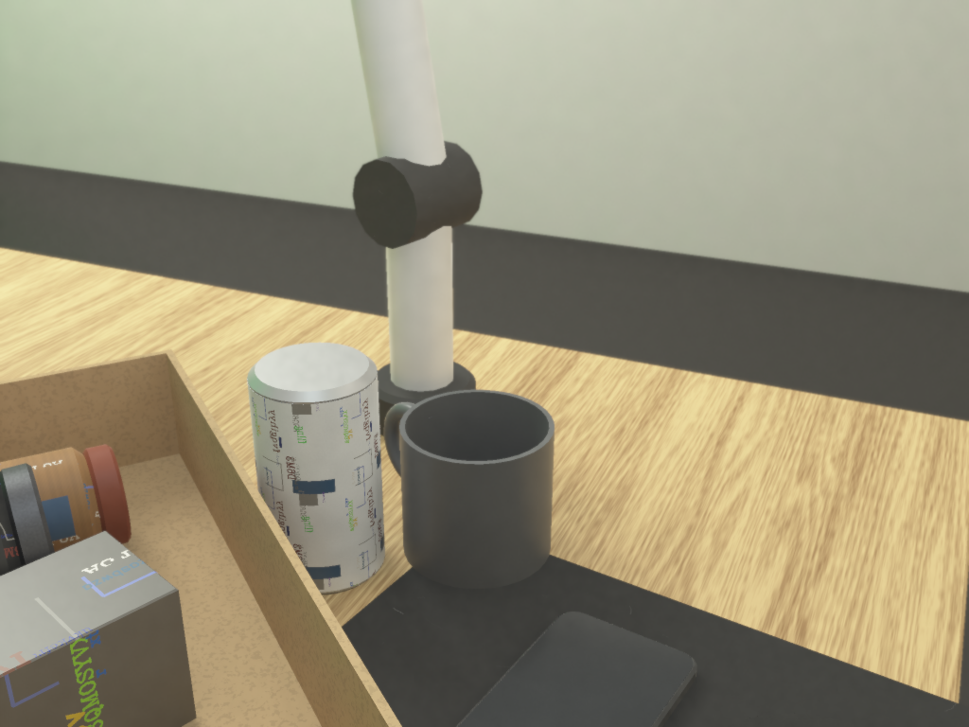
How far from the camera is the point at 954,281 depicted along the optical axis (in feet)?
8.872

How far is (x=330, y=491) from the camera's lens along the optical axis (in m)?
0.567

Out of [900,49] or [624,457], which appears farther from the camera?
[900,49]

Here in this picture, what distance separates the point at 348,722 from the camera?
45.9 centimetres

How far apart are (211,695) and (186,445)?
0.207 m

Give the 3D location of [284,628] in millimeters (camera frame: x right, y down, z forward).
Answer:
(-96, 127, 537)

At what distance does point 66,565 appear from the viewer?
49.3 cm

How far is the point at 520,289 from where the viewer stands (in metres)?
2.711

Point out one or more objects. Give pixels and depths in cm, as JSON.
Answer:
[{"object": "can", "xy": [322, 458], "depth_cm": 55.8}]

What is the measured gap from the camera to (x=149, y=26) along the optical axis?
3.304 m

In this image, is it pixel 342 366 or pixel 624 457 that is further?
pixel 624 457

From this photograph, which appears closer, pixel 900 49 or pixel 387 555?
pixel 387 555

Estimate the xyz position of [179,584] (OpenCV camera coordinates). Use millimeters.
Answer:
(-164, 119, 601)

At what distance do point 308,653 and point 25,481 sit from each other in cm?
15.5

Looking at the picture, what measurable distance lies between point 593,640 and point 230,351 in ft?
1.434

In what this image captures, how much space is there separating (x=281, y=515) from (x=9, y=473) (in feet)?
0.432

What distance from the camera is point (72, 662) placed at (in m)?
0.451

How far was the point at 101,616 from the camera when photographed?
461 millimetres
